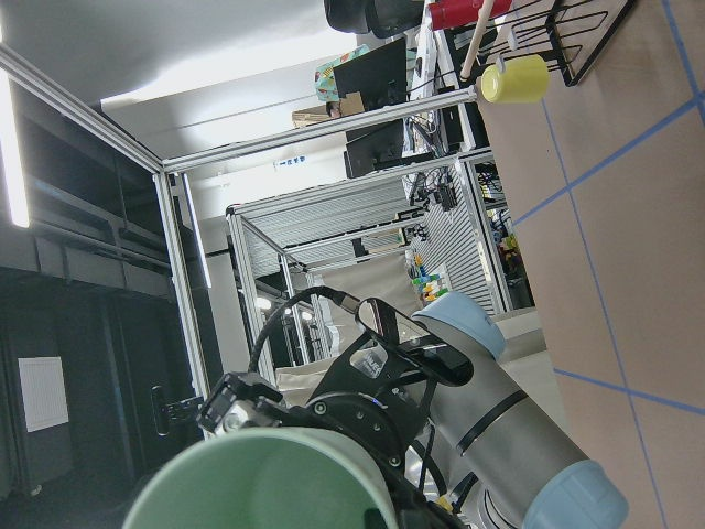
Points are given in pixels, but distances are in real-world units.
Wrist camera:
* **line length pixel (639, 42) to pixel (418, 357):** 581 mm
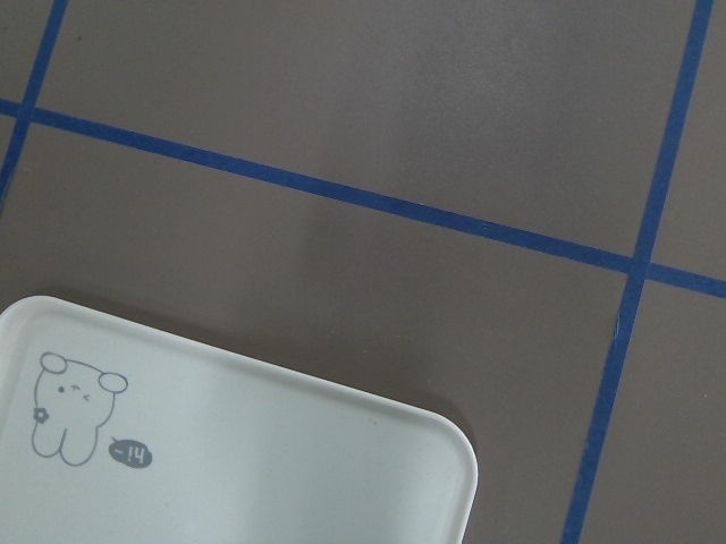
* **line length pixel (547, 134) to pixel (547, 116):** 11 mm
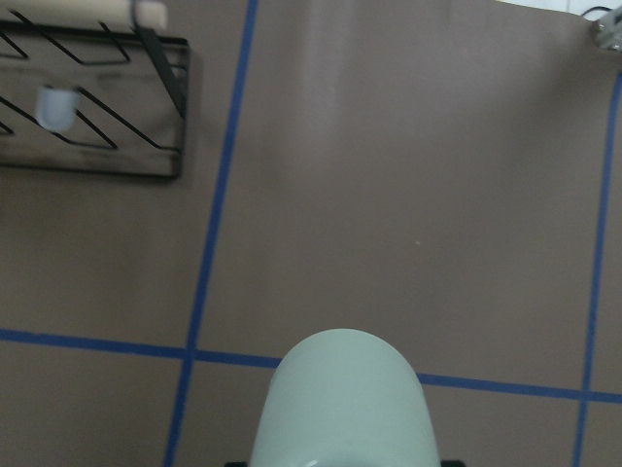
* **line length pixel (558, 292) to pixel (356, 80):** 299 mm
